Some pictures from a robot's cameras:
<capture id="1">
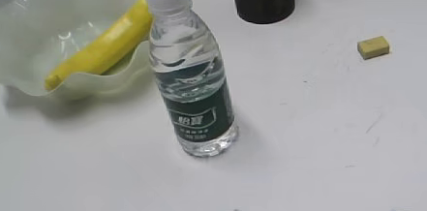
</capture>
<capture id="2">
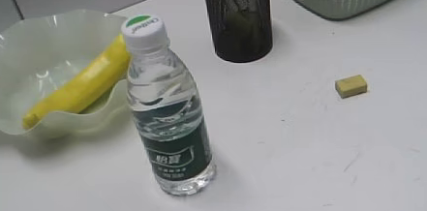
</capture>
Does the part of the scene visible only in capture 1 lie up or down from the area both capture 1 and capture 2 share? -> down
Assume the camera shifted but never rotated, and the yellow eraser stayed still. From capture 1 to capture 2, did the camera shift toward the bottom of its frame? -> no
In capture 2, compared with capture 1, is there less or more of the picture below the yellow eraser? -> less
